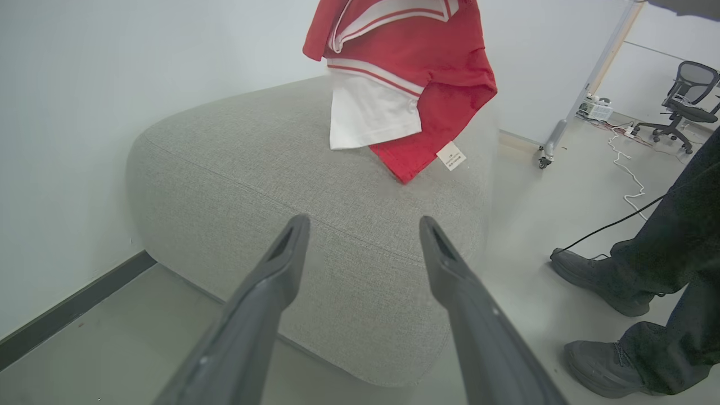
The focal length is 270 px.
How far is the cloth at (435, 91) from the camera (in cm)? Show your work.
True size ≈ 20.4 cm
Opposite edges: (333, 91), (496, 91)
Size in the image = 496 - 333 = 163 px
Depth = focal length * true size / size in the image = 270 * 20.4 / 163 = 33.8 cm
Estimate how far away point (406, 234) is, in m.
0.321
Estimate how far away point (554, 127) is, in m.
1.692
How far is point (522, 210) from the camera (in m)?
1.134
